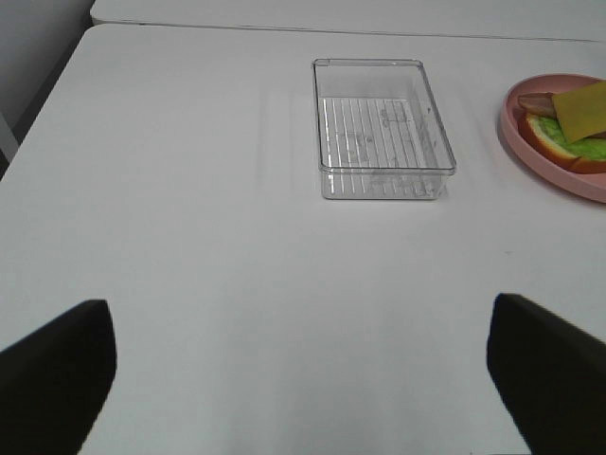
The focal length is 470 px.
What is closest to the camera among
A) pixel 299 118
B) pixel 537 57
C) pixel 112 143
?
pixel 112 143

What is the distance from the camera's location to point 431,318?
39.1 centimetres

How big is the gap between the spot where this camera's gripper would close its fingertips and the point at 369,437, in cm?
24.9

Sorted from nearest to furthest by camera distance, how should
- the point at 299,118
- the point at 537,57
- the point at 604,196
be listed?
the point at 604,196, the point at 299,118, the point at 537,57

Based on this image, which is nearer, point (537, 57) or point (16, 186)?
point (16, 186)

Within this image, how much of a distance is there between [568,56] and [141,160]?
23.67 inches

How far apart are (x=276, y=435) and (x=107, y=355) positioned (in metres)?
0.246

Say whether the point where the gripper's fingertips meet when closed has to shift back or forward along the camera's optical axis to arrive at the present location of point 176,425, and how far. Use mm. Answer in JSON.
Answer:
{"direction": "forward", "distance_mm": 209}

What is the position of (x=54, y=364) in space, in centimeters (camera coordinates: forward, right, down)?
(9.3, -4.9, 3.1)

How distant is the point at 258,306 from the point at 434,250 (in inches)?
6.80

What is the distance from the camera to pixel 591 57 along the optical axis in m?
0.673

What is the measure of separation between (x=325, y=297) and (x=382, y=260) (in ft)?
0.219

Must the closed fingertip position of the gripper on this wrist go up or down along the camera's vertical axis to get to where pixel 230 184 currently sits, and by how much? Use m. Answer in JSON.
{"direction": "up", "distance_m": 0.055}

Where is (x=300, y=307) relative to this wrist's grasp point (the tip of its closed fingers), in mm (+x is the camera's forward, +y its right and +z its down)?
(273, 0, 53)

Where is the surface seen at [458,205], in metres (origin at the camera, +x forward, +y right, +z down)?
(0.478, 0.161, -0.002)

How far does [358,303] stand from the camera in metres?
0.398

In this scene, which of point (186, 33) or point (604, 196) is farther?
point (186, 33)

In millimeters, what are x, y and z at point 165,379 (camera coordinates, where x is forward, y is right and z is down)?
(350, -101, 128)

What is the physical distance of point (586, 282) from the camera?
42.2 cm

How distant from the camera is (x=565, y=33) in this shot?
0.714 metres

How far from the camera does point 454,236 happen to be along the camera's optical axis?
45.1 centimetres

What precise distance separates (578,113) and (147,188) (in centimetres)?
47.7

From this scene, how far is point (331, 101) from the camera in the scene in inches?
23.18

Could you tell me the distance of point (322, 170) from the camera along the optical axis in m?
0.450

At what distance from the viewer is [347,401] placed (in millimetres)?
344

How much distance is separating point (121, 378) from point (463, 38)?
63.4 cm

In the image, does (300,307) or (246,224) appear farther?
(246,224)
